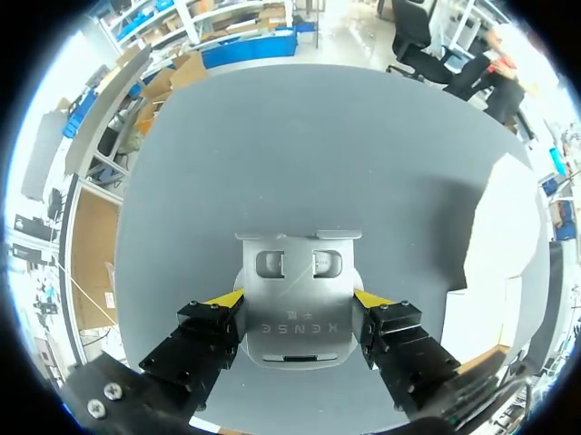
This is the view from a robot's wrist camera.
[request] Tell me if the metal phone stand @ 295,273 is nearer to the camera than 0.2 m.
[reply] Yes.
[request] Compared to the spot at pixel 193,339, how much farther from the lens is the spot at pixel 206,221 in meters? Round it.
[reply] 0.18 m.
[request] How far does the spot at pixel 213,91 lie from the point of view of this shot in meters? Round it.
[reply] 0.30 m.
[request] From this vantage point, how far off is the spot at pixel 337,326 in meters? Round it.
[reply] 0.10 m.
[request] So how far away from us is the spot at pixel 372,127 in this picture in meters? Round it.
[reply] 0.26 m.
